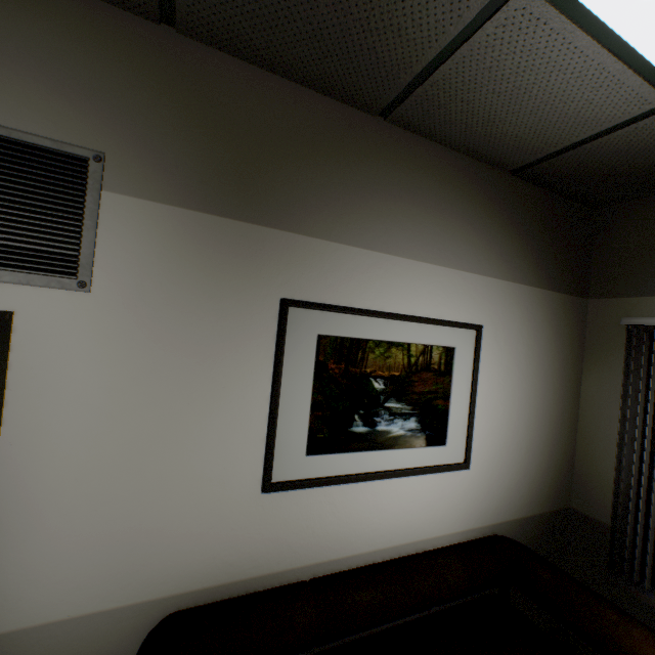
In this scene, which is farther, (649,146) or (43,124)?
(649,146)

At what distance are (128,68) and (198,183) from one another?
1.52 feet

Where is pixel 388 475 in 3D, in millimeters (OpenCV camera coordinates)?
(328, 797, 1766)

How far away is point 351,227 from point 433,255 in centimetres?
55

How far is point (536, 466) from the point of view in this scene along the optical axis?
7.65ft

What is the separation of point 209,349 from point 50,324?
0.55 metres

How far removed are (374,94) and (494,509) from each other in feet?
8.33

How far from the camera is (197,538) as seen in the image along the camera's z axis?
1399 millimetres

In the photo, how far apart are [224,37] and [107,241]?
0.94m

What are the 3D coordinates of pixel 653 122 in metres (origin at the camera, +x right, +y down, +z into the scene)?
(1.54, -0.97, 1.54)

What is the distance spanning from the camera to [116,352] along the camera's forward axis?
126cm

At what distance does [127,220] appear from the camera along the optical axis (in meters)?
1.26

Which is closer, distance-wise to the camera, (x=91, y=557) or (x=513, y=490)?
(x=91, y=557)

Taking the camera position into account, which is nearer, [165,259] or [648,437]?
[165,259]

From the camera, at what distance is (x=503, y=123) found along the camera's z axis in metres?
1.65

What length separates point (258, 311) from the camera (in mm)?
1480

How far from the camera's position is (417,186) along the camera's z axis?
1.83 metres

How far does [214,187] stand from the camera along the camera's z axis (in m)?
1.39

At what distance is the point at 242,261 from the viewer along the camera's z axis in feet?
4.74

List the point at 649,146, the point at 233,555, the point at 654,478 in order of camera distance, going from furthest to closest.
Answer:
the point at 654,478 → the point at 649,146 → the point at 233,555

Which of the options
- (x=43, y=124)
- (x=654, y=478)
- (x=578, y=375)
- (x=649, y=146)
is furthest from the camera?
(x=578, y=375)

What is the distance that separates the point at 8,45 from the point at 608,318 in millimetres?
3512

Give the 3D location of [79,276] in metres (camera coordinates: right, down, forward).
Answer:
(-0.91, -0.18, 1.20)
